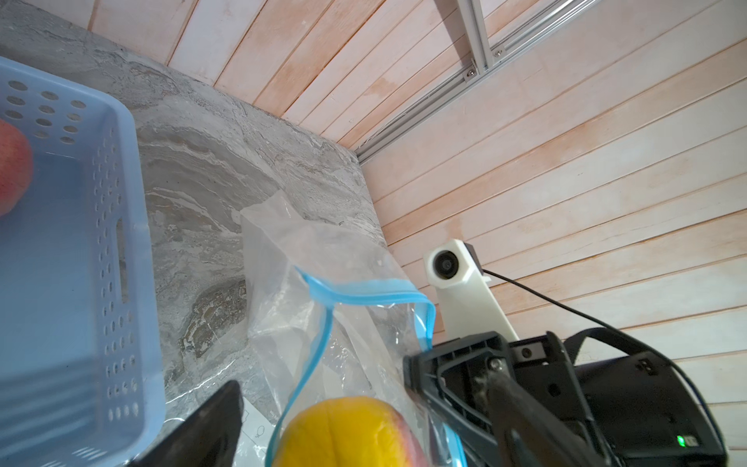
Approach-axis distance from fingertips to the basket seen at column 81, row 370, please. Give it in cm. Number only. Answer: 7.6
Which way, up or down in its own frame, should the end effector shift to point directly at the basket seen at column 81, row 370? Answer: down
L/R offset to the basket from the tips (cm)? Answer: left: 22.3
